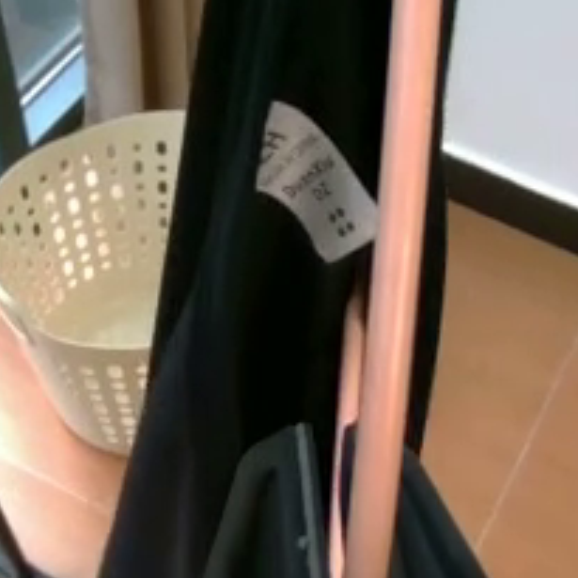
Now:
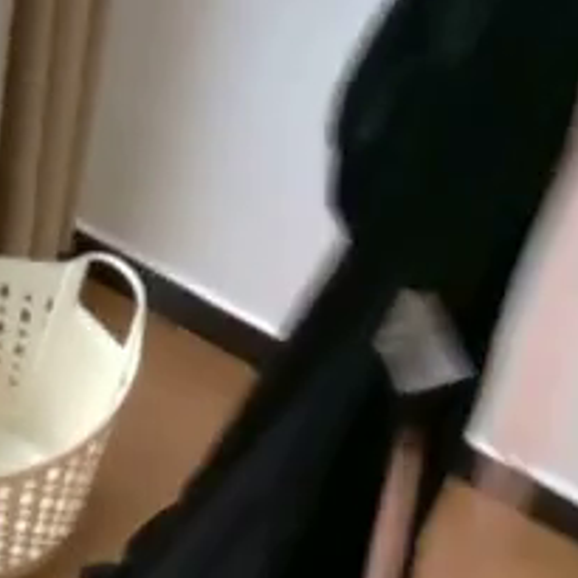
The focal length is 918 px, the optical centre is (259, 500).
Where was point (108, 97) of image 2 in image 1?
out of view
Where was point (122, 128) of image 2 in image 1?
out of view
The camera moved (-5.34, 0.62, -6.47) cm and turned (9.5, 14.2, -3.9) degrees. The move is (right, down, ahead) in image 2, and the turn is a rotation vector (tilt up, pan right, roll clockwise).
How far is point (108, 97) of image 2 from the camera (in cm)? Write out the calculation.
Same point in image 1: out of view, so can't triangulate
Depth by eye ≈ 154.3 cm
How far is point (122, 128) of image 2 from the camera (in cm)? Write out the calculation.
Same point in image 1: out of view, so can't triangulate
Depth by eye ≈ 157.5 cm
